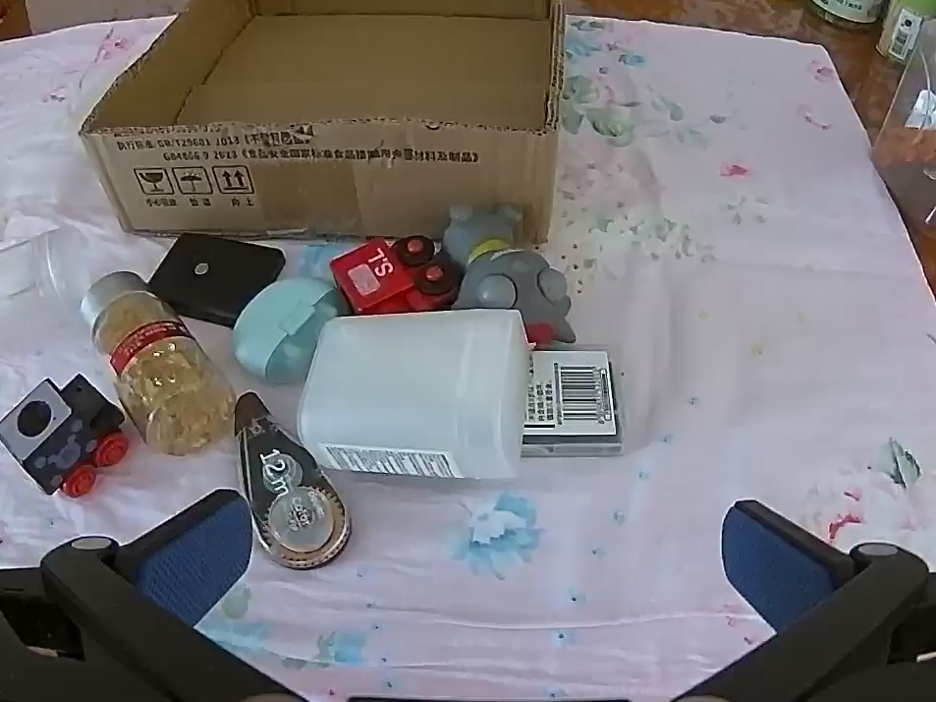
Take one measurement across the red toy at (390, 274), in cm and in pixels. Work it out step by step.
True size ≈ 5.8 cm
Endpoints: (334, 278), (456, 271)
Apparent size = √((456 − 334)² + (278 − 271)²) = 122 px
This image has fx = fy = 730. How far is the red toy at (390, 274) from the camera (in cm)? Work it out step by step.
Depth = focal length × true size / apparent size = 730 × 5.8 / 122 = 34.7 cm
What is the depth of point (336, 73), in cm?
47.4
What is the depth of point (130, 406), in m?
0.287
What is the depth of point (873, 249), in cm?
39.5
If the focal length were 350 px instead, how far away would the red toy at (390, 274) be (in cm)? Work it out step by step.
Depth = focal length × true size / apparent size = 350 × 5.8 / 122 = 16.6 cm
